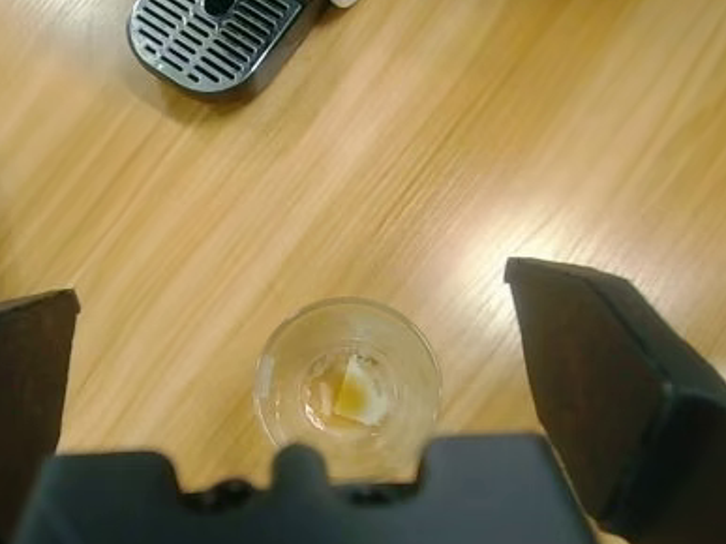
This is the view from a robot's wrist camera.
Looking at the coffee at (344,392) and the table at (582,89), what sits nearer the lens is the coffee.
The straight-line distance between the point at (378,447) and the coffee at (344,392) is 3.2 centimetres.
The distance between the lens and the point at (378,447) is 27.8 centimetres.
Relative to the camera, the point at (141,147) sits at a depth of 31.8 centimetres.
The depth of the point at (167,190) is 31.2 centimetres.
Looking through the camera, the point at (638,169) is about 31.7 centimetres away.
